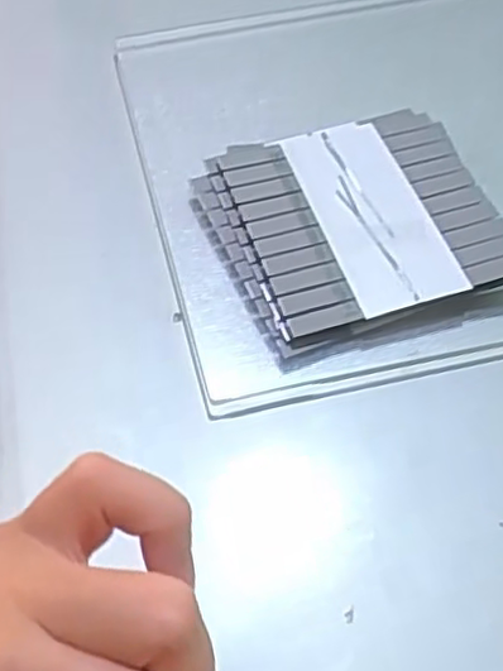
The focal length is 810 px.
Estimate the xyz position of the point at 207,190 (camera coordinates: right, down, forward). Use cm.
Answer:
(-1.5, -4.9, 28.0)

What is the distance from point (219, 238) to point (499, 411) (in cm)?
10.5

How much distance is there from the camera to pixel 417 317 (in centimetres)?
25.7

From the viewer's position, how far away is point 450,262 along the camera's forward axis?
0.853 ft

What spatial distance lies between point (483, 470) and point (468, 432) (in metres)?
0.012

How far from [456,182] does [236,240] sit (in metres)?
0.076

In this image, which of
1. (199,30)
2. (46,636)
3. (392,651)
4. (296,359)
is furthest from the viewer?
(199,30)

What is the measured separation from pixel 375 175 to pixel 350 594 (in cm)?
14.0

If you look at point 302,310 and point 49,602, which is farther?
point 302,310

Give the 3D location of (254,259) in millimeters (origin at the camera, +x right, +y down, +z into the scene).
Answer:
(1, -24, 265)

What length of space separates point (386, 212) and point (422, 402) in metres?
0.065

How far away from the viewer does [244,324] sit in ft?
0.845

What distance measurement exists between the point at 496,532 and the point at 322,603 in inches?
2.08

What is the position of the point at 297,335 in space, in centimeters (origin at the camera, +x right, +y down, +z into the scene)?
(1.4, 0.0, 24.9)

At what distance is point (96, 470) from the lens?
0.176 m

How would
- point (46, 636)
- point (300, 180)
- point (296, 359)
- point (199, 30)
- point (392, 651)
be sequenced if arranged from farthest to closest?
1. point (199, 30)
2. point (300, 180)
3. point (296, 359)
4. point (392, 651)
5. point (46, 636)

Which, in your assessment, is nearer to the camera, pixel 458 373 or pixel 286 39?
pixel 458 373

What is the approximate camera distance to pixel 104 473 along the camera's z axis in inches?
6.94

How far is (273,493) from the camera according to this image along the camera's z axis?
232 mm

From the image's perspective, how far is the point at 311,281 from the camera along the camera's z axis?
0.843ft

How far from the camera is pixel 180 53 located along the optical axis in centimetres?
33.0

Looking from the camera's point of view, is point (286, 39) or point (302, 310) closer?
point (302, 310)

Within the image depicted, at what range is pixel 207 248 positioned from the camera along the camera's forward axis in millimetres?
274
